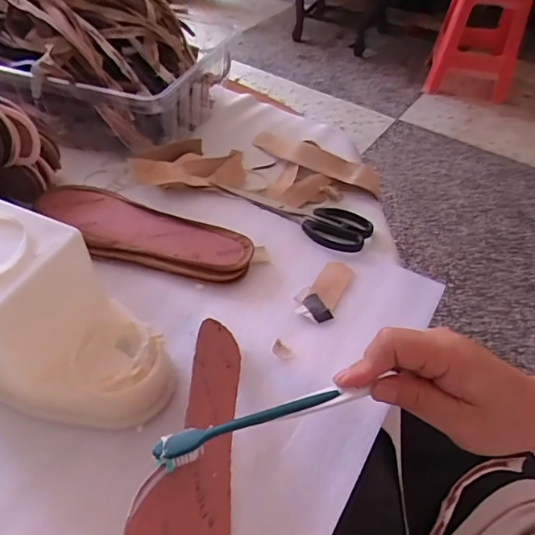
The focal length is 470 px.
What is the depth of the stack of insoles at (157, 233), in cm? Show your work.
Opposite edges: (35, 201), (248, 270)
Real size parallel to the image plane: about 23.1 cm
Size in the image = sqrt((248 - 35)^2 + (270 - 201)^2) = 224 px
Depth = focal length * real size / size in the image = 470 * 23.1 / 224 = 48.5 cm
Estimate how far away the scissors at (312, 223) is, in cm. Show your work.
Opposite edges: (214, 185), (370, 237)
Real size parallel to the image plane: about 19.3 cm
Size in the image = sqrt((370 - 214)^2 + (237 - 185)^2) = 164 px
Depth = focal length * real size / size in the image = 470 * 19.3 / 164 = 55.3 cm
